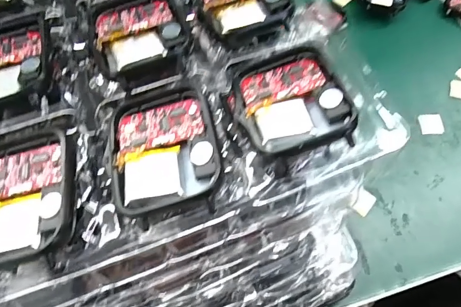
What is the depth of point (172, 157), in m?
0.122
